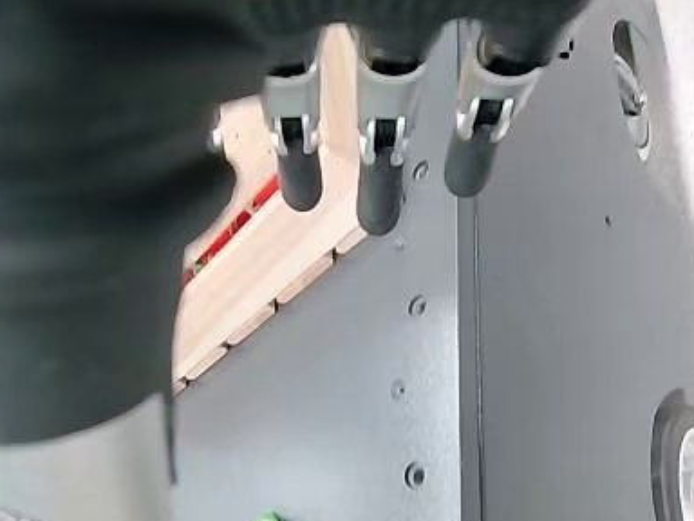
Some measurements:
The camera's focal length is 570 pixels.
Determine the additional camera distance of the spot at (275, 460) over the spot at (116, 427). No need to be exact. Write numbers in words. Twenty-nine centimetres
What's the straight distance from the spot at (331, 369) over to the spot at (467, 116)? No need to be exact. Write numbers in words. Twenty-two centimetres
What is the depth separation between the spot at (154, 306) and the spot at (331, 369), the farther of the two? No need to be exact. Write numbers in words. Twenty-eight centimetres
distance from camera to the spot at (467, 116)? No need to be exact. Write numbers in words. Fifteen centimetres
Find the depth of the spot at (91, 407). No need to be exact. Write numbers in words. Six centimetres
